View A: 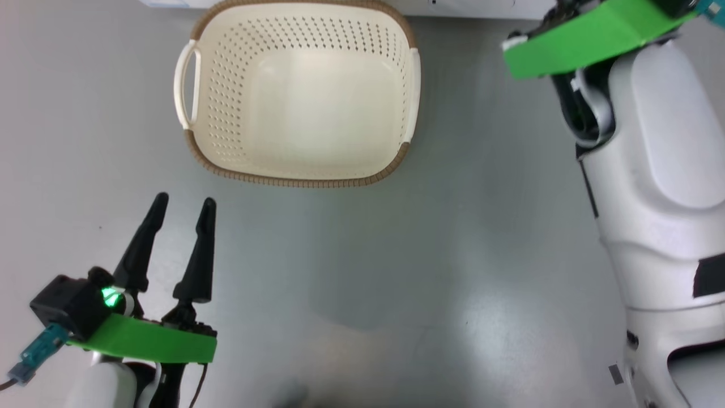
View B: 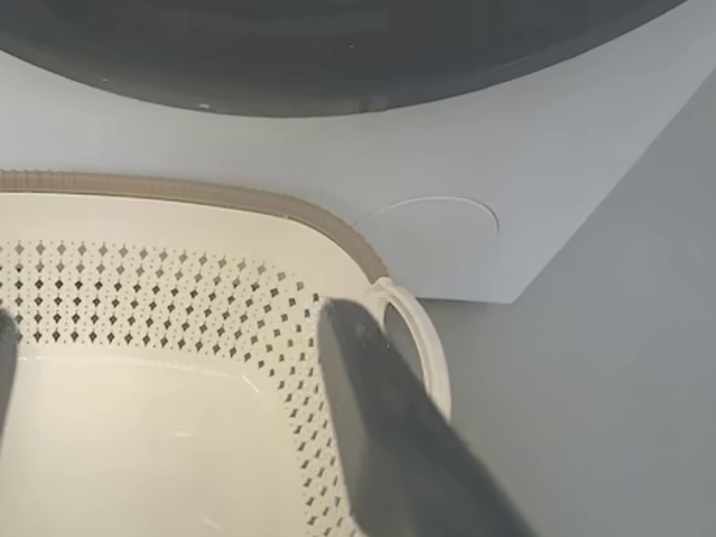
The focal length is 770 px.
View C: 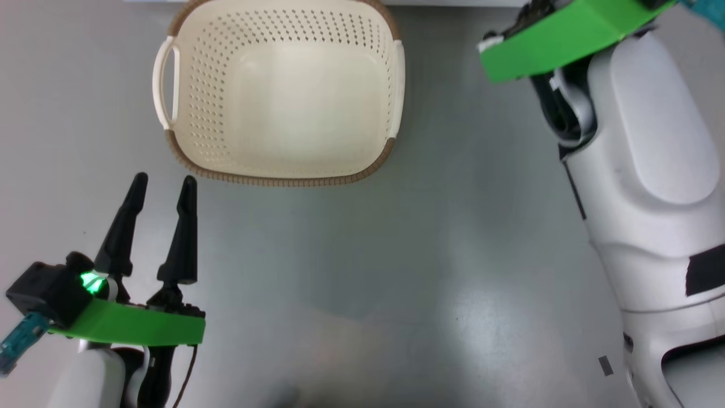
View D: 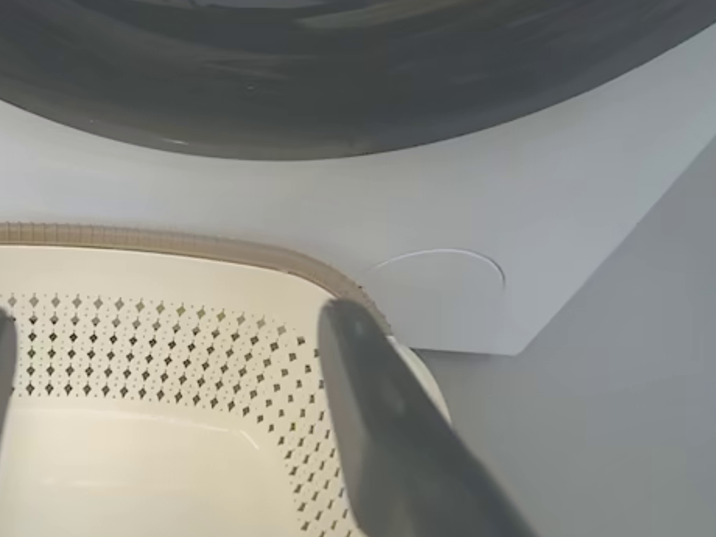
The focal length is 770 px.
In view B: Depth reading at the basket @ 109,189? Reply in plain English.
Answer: It's about 15.5 inches away.
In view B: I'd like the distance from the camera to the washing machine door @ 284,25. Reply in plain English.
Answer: It's about 12.2 inches away.
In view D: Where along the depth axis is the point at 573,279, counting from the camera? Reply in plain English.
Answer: Around 20.9 inches.
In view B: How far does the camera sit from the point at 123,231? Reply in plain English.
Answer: About 16.2 inches from the camera.
